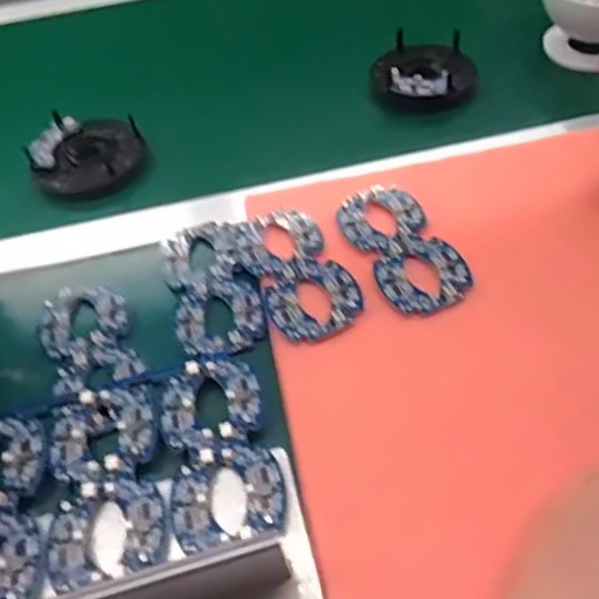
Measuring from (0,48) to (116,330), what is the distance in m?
0.70

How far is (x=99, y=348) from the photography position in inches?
18.71

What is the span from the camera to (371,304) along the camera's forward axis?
1.546ft

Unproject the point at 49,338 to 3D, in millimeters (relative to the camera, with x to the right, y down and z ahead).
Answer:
(-181, 28, 487)

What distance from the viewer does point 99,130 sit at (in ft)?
2.07

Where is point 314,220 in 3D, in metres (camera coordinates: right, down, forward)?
(0.012, -0.064, 0.525)

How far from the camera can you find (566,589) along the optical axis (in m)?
0.33

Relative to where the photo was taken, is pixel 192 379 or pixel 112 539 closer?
pixel 112 539

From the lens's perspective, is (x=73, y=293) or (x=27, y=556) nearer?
(x=27, y=556)

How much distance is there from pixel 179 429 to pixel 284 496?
82 mm

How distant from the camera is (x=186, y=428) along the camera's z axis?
0.42 m

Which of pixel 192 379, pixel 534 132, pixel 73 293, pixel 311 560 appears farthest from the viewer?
pixel 534 132

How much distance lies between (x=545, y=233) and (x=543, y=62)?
229mm

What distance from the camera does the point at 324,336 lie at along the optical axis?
456mm

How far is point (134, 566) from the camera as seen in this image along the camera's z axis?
1.211ft

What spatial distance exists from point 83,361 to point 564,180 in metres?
0.41

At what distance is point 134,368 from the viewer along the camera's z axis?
0.47 m

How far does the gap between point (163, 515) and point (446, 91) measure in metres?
0.45

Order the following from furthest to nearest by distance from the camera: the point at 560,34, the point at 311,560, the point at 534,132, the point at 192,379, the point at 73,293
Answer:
the point at 560,34 > the point at 534,132 > the point at 73,293 > the point at 192,379 > the point at 311,560

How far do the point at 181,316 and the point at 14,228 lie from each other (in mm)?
709

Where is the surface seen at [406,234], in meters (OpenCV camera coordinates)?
(0.083, -0.050, 0.500)

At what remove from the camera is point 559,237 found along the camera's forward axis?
56.5 centimetres
